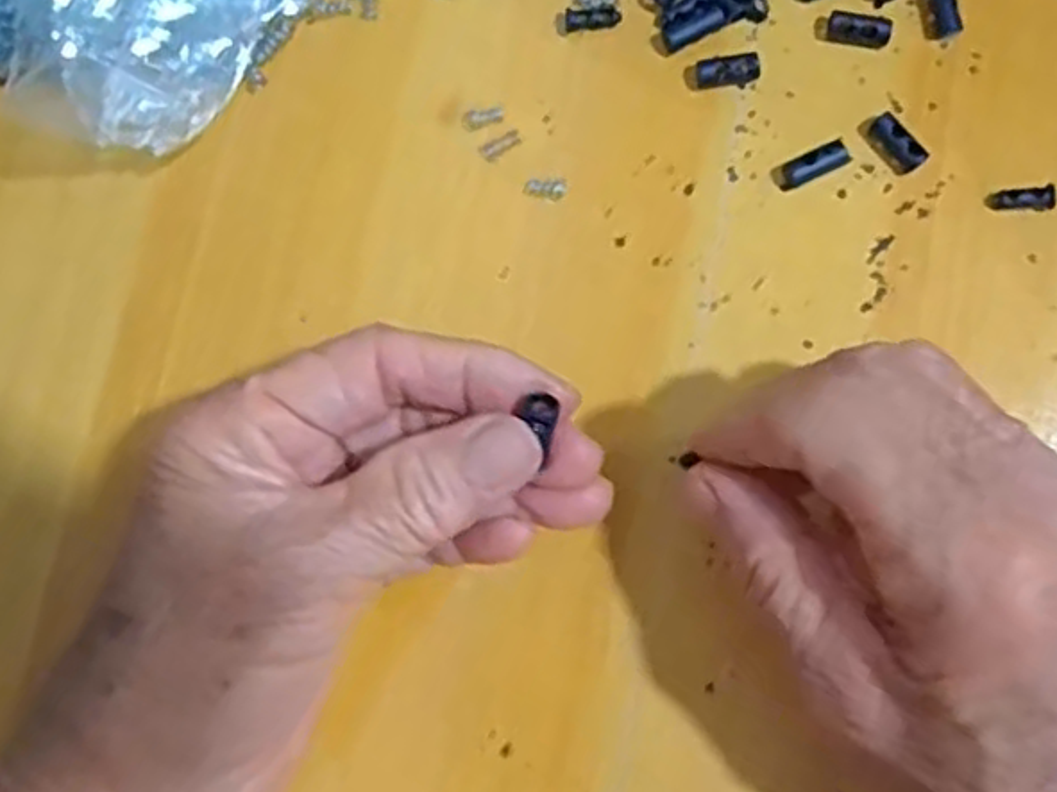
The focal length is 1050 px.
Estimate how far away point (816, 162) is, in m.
0.30
